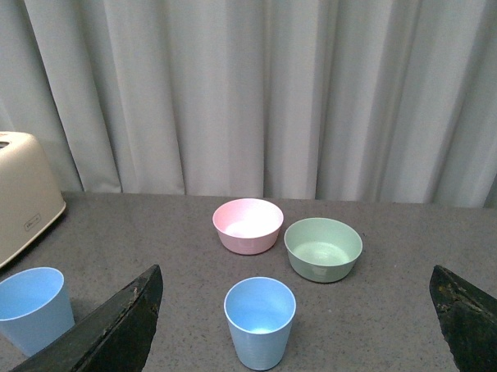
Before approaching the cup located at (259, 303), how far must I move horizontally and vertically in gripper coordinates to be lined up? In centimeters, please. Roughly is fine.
It's 1 cm left and 24 cm down in the gripper's frame.
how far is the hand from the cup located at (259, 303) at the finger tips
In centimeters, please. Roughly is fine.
About 31 cm straight-line.
